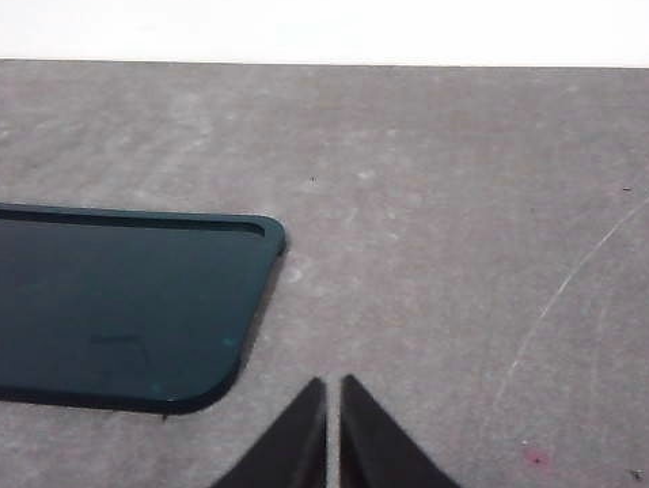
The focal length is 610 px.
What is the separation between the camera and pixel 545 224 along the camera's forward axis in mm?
400

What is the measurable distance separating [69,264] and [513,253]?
0.883 feet

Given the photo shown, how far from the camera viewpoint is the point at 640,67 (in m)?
0.654

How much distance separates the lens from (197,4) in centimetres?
67.9

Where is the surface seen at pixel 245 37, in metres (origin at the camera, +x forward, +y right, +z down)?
(0.692, -0.089, -0.232)

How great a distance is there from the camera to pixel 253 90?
25.01 inches

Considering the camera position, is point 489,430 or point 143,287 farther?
point 143,287

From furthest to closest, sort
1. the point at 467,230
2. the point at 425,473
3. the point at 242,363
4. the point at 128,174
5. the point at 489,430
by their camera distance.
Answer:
the point at 128,174 → the point at 467,230 → the point at 242,363 → the point at 489,430 → the point at 425,473

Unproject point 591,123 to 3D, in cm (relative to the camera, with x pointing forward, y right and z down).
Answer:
(54.0, 23.5, -10.6)

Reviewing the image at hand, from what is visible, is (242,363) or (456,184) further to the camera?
(456,184)

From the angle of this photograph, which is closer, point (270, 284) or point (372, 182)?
point (270, 284)

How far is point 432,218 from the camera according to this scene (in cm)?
41.1

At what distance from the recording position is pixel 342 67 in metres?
0.694

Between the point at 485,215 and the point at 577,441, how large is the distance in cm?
18.7

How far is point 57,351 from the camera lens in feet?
1.004

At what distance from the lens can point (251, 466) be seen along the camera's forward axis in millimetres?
86

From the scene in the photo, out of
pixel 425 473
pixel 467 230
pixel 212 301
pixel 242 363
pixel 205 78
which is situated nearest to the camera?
pixel 425 473

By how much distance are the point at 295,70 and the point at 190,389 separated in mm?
488

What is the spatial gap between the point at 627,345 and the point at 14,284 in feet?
1.097

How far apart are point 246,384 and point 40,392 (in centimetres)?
9.3

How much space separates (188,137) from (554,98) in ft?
1.148

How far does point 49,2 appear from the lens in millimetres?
701

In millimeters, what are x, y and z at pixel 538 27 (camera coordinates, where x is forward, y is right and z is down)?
(646, 224, -227)
